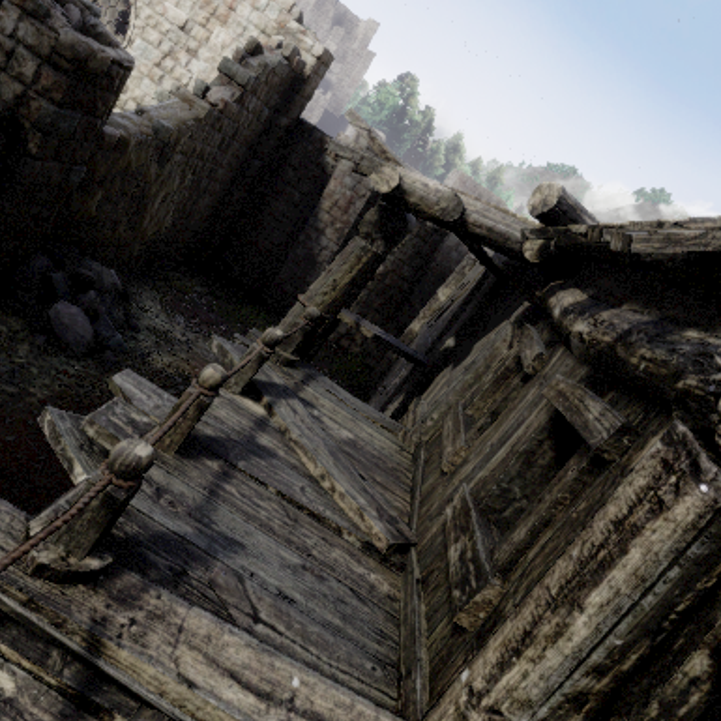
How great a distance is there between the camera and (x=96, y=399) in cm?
919

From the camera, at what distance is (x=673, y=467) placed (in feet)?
8.25

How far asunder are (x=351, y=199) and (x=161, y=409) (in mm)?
15519

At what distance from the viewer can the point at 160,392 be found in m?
5.17

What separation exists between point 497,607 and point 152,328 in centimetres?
1118

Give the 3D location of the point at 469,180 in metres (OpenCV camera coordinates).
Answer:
(12.11, -20.08, 67.88)

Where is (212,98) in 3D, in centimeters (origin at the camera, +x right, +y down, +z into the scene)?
(-359, -632, 1462)

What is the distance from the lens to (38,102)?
8780 millimetres

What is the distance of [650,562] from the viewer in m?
2.45

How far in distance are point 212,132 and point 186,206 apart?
2228 mm

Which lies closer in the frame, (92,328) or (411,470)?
(411,470)

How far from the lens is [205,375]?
14.0 ft

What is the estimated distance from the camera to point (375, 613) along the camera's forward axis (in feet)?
13.5

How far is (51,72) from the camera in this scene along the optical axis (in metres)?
8.67

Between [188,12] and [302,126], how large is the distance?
14.7 feet

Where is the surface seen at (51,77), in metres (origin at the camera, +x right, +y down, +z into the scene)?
(-4.46, -4.06, 8.69)

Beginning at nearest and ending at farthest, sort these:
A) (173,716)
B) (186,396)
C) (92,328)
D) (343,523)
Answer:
1. (173,716)
2. (186,396)
3. (343,523)
4. (92,328)

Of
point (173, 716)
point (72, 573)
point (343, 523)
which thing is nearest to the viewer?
point (173, 716)

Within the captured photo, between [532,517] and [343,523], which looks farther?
[343,523]

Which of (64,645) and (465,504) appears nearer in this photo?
(64,645)

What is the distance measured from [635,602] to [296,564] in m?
2.33

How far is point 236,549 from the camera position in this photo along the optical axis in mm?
3910

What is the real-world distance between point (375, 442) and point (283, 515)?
2.49 metres
